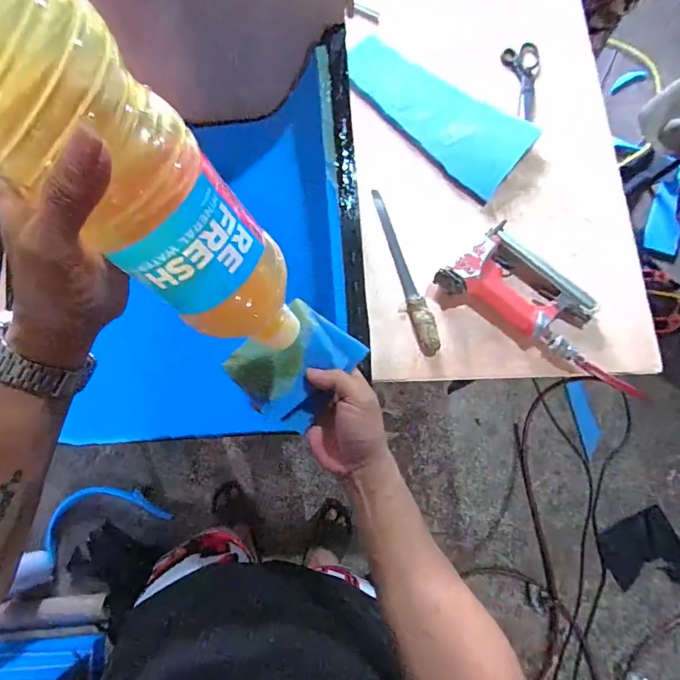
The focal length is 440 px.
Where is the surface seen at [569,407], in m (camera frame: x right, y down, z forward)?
(0.659, 0.202, 1.338)

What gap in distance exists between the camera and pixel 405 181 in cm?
76.5

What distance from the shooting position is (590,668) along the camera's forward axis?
1.164 m

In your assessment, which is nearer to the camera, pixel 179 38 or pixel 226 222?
pixel 226 222

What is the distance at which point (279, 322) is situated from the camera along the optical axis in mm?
313

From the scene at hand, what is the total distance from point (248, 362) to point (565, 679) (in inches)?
52.98

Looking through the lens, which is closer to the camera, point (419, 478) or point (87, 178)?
point (87, 178)

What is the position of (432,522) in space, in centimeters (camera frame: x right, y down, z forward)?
(26.3, 52.8, 127.6)

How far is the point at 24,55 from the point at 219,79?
0.563 metres

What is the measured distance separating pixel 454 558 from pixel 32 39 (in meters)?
1.367

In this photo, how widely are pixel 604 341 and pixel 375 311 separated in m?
0.333

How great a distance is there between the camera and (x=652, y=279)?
1424mm

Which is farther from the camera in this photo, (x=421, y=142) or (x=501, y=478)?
(x=501, y=478)

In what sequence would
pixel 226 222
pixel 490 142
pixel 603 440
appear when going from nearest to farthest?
pixel 226 222
pixel 490 142
pixel 603 440

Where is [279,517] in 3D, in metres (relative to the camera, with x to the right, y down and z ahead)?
(-0.174, 0.509, 1.232)

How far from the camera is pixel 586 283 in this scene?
0.699 meters

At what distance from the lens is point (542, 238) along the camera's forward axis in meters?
0.728

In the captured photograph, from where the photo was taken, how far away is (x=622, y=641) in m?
1.181

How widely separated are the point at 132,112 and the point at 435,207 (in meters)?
0.629

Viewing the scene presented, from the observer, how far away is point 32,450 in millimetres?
234

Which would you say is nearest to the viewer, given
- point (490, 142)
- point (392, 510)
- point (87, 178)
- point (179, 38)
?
point (87, 178)

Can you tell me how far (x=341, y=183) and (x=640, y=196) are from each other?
1472 millimetres

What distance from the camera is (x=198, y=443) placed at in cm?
129.2
